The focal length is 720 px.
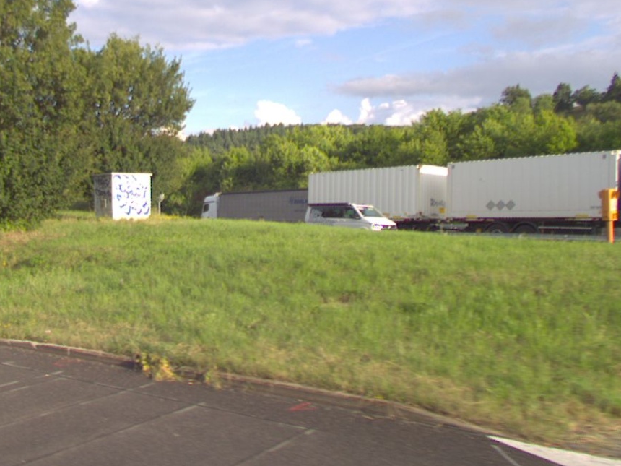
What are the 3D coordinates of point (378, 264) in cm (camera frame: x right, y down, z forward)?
(98, 48, 1168)

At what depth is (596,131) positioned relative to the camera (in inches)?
2934

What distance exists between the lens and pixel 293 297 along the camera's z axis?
9564 mm

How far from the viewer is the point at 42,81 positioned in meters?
16.3

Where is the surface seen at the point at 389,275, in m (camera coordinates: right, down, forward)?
(1.08, 0.59, 10.94)

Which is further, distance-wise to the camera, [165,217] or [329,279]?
[165,217]

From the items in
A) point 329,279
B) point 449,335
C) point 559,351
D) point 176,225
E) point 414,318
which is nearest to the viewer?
point 559,351

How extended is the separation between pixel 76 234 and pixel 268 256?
744 cm

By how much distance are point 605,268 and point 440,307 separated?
139 inches

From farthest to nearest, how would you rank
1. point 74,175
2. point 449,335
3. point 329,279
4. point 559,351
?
point 74,175
point 329,279
point 449,335
point 559,351

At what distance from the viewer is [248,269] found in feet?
39.1

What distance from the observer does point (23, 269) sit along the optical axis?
14.7 metres

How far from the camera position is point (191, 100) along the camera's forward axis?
29167mm

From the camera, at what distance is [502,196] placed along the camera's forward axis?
3490cm

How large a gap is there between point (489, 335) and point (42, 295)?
6.17 m

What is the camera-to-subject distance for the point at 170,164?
28.7 metres

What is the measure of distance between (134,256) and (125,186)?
8.22m

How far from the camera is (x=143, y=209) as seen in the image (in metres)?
22.5

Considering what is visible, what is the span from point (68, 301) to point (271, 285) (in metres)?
2.92

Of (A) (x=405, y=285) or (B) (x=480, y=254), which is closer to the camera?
(A) (x=405, y=285)

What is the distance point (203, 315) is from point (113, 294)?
88.7 inches

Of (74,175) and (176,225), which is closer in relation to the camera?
(74,175)

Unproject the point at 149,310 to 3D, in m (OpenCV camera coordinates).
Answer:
(-2.07, 0.98, 9.10)
